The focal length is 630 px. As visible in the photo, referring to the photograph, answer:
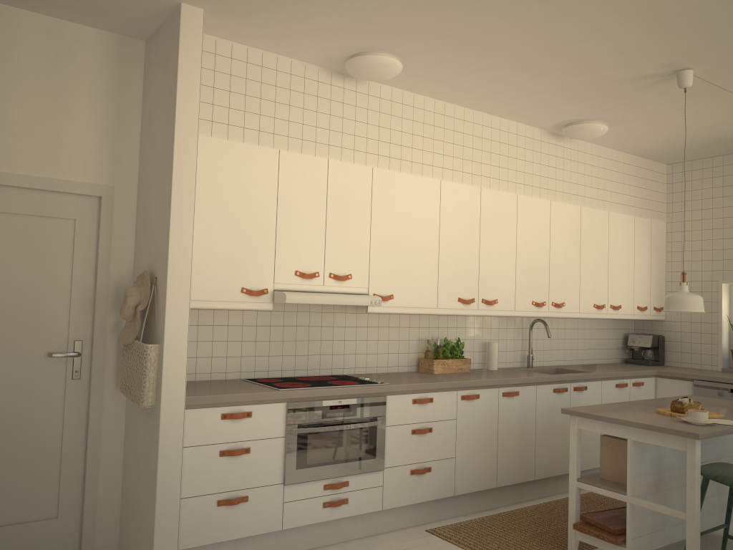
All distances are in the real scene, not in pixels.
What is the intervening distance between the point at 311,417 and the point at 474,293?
170cm

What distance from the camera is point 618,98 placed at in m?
4.38

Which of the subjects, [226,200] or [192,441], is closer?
[192,441]

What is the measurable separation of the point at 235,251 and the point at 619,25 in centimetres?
237

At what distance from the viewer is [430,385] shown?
409 centimetres

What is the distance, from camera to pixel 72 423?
135 inches

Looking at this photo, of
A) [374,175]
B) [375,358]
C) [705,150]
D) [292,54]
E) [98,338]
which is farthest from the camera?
[705,150]

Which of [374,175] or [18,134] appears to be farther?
[374,175]

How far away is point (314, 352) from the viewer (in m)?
4.28

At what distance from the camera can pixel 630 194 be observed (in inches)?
232

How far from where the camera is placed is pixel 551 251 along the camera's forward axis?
521cm

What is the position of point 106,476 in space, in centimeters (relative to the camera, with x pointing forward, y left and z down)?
(350, 143, 114)

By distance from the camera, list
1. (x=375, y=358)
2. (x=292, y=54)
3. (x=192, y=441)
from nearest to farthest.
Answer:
1. (x=192, y=441)
2. (x=292, y=54)
3. (x=375, y=358)

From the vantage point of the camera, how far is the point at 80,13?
3.34 metres

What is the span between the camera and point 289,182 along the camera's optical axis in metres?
3.82

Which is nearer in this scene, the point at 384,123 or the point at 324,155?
the point at 324,155

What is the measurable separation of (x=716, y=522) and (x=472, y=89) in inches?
123

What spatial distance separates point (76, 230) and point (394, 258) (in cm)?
195

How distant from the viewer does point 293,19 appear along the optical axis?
3.33 metres

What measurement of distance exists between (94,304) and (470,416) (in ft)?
8.18

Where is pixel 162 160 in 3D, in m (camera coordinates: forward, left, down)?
(3.27, 1.05, -0.56)

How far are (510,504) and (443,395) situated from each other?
1.11 metres

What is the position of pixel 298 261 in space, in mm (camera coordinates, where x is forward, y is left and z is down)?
(3842, 414, -56)
